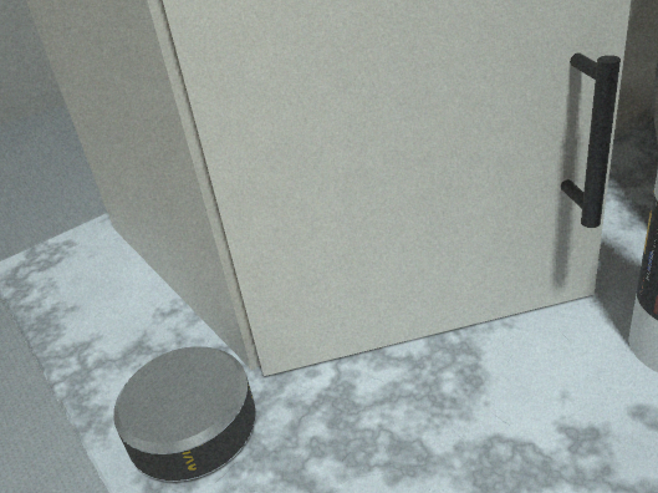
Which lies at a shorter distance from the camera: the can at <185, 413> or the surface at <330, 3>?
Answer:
surface at <330, 3>
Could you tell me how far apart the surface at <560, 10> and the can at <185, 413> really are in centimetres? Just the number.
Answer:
31.1
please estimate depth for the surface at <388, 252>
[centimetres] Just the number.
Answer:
41.1
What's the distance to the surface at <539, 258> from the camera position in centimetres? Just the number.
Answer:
44.1
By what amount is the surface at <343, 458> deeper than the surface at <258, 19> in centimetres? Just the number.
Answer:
7.7
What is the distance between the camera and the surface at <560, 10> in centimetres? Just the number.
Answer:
34.5
